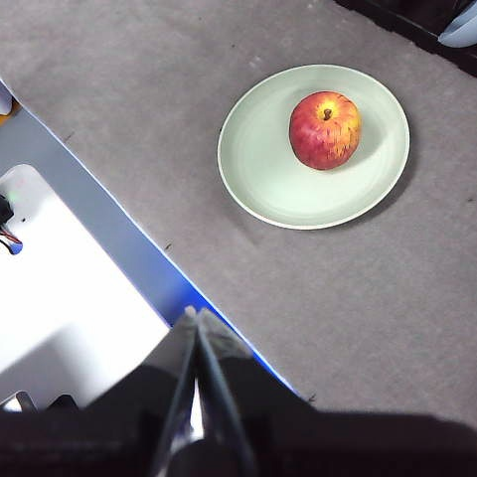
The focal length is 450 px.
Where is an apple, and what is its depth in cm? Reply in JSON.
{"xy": [326, 130], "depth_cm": 43.3}
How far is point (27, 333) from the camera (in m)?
0.516
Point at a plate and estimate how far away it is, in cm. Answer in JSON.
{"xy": [269, 179], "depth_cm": 50.5}
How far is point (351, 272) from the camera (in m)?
0.450
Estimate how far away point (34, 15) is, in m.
0.703
